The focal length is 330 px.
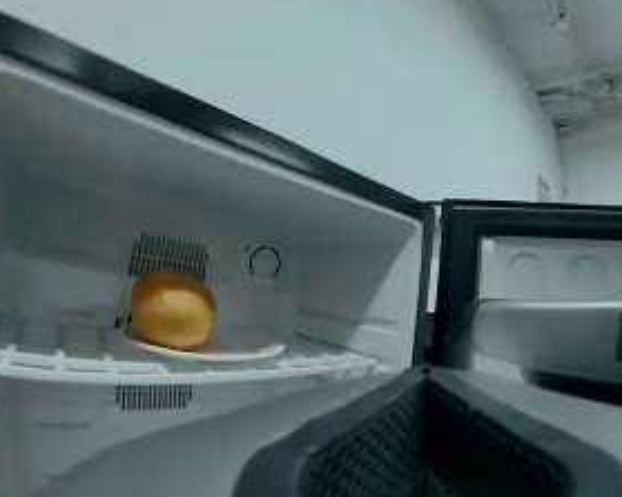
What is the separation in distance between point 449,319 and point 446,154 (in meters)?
1.314

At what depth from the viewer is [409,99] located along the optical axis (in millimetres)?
1256

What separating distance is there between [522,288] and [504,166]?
1.861 m

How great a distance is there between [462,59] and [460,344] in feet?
5.855

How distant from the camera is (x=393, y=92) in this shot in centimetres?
120.3

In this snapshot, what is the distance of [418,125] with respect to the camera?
128.7 cm

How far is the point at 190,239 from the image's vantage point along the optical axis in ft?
1.372

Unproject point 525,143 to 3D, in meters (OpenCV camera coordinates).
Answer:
(1.506, -0.745, 1.996)

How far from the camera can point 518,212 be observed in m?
0.280

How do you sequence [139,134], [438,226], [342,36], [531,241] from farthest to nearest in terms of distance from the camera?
[342,36] > [438,226] > [531,241] > [139,134]

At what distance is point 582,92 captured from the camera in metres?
1.991

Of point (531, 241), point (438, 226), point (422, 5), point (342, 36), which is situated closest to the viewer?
point (531, 241)

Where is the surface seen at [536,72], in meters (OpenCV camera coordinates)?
(1.752, -1.431, 2.060)

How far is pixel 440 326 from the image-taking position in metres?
0.311

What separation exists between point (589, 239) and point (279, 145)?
0.958 feet

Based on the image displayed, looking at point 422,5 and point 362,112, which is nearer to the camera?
point 362,112

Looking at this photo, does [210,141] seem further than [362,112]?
No

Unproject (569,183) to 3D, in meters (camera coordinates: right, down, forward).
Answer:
(2.337, -0.556, 2.434)

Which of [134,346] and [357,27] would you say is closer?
[134,346]

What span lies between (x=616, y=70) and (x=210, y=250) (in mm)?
3053

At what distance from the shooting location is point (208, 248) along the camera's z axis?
433mm

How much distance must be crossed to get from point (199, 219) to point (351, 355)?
0.781 feet

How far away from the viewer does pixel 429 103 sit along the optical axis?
4.368 feet
